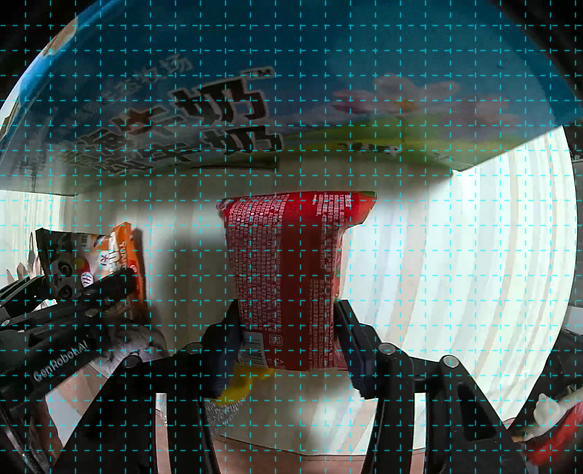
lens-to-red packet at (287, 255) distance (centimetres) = 9
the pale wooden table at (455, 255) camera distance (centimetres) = 11
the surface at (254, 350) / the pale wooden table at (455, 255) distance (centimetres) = 12
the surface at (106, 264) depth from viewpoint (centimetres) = 10
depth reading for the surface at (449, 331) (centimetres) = 11
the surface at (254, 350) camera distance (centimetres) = 10
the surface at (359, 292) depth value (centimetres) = 11
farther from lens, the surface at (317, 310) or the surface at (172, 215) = surface at (172, 215)
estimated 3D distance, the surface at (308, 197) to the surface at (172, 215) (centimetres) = 8
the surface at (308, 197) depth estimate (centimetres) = 9
